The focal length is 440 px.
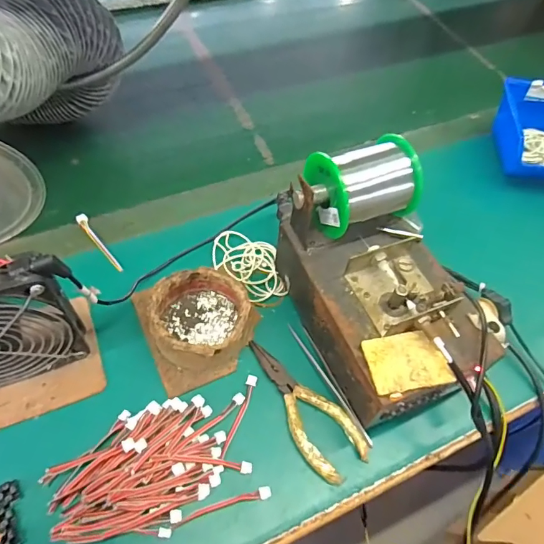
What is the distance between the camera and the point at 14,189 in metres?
0.408

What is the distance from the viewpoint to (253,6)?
2.515 feet

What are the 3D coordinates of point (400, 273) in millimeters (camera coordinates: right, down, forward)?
(106, 2, 360)

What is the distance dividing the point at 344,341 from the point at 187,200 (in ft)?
0.843

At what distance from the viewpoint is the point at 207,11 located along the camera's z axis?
733 mm

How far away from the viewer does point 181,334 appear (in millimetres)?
393

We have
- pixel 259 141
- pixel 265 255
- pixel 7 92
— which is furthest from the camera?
pixel 259 141

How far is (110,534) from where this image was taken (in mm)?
299

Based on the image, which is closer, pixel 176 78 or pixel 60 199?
pixel 60 199

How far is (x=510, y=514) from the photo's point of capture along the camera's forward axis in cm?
68.9

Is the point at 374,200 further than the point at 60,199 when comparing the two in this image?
No

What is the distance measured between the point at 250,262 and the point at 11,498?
274 mm

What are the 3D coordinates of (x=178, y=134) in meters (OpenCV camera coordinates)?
(-0.118, -0.173, 0.554)

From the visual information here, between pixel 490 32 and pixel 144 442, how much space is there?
99.0 cm

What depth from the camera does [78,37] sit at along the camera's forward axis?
41.6 centimetres

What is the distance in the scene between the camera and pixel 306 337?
1.313 feet

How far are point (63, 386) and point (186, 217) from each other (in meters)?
0.209

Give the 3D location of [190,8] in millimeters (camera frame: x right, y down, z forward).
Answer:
(-133, -430, 721)

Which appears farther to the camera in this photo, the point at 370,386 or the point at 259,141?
the point at 259,141

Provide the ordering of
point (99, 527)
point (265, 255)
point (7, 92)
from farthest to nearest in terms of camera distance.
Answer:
point (265, 255) > point (7, 92) > point (99, 527)

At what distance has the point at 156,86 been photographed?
1.901 ft

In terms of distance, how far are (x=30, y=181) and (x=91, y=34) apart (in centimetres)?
16.6

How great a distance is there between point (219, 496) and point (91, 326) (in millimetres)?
184
